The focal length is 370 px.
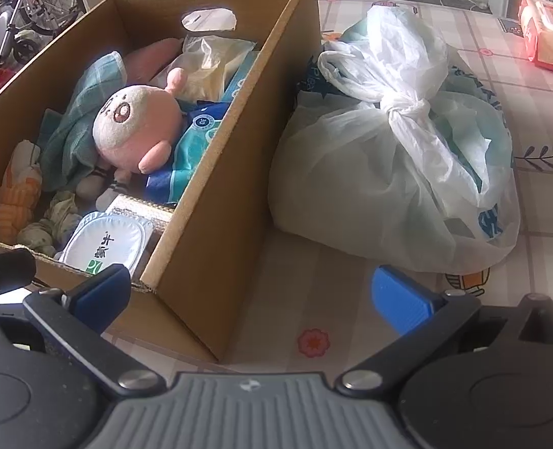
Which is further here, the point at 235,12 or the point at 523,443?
the point at 235,12

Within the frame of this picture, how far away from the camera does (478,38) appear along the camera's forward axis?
452 mm

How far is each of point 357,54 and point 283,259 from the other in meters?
0.168

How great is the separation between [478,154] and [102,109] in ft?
1.064

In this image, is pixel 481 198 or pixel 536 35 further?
pixel 536 35

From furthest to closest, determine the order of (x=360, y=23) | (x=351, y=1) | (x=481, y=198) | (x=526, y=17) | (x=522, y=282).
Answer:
1. (x=351, y=1)
2. (x=526, y=17)
3. (x=360, y=23)
4. (x=522, y=282)
5. (x=481, y=198)

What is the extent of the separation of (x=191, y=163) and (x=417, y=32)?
217mm

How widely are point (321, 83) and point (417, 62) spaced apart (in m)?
0.078

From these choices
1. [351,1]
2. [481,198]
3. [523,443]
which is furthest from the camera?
[351,1]

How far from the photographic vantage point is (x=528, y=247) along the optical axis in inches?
10.41

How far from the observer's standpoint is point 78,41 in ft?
1.276

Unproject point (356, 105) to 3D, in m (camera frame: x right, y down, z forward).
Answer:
(0.058, -0.084, 0.261)

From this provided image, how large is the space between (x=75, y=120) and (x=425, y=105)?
322mm

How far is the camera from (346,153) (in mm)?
243

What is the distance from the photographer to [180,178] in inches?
11.45

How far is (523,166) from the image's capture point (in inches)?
12.26

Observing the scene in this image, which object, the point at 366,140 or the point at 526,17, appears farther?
the point at 526,17

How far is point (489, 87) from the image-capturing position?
0.384 meters

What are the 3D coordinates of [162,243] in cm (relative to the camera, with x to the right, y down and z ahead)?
(-5.2, 0.9, 17.1)

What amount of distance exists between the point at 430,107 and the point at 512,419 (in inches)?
9.30

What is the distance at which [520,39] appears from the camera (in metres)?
0.443

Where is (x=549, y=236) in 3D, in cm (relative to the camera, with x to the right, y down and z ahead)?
(23.3, 1.8, 26.5)

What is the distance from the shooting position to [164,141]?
0.309 meters
